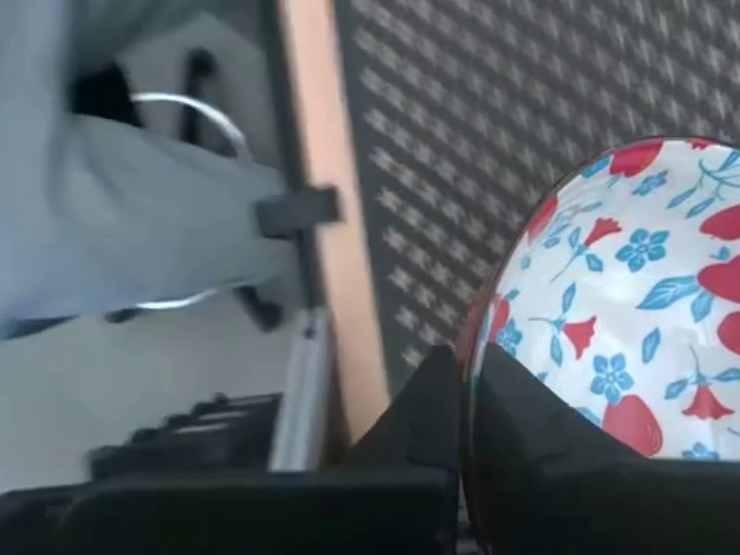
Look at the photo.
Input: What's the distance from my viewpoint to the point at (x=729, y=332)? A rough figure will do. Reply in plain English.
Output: Relative to the camera, the point at (x=729, y=332) sits at a depth of 14 cm.
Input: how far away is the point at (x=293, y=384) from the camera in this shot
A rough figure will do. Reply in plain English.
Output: From the viewpoint of this photo, the point at (x=293, y=384) is 31 cm away.
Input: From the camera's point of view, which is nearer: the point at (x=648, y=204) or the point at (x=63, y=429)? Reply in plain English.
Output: Out of the point at (x=648, y=204) and the point at (x=63, y=429), closest to the camera is the point at (x=648, y=204).
